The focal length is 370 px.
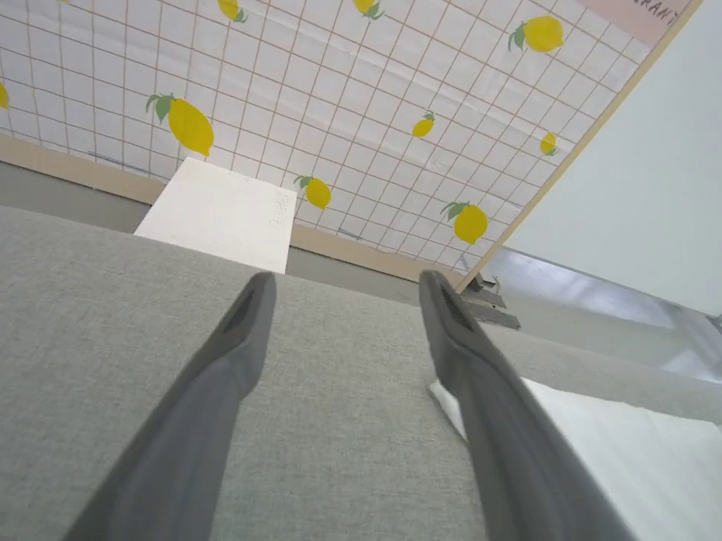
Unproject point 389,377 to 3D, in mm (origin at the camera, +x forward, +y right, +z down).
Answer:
(238, 18, 67)

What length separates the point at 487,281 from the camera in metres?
0.950

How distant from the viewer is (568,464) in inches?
2.73

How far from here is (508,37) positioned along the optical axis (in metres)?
0.579

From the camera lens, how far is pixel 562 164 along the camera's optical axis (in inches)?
29.16

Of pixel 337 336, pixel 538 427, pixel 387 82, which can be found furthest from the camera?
pixel 387 82

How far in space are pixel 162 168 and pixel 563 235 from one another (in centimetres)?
105.4

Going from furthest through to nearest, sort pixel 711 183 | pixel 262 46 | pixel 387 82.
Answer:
pixel 711 183, pixel 387 82, pixel 262 46

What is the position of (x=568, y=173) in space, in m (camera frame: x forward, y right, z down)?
(0.950, 0.517, -0.245)

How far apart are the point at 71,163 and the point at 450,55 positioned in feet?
2.385

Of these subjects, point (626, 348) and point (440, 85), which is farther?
point (626, 348)

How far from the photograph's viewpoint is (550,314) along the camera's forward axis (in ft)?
3.648

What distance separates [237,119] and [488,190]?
1.669ft

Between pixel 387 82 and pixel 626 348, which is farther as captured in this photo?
pixel 626 348

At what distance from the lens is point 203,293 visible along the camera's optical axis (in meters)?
0.226

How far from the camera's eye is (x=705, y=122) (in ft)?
2.888

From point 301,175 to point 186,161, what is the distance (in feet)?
0.713

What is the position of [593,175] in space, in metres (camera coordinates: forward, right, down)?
(0.961, 0.585, -0.242)

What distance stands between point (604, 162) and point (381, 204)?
0.596m

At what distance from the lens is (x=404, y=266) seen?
35.35 inches

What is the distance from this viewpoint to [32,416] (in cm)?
14.0

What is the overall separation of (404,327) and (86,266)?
215mm

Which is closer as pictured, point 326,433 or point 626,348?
point 326,433
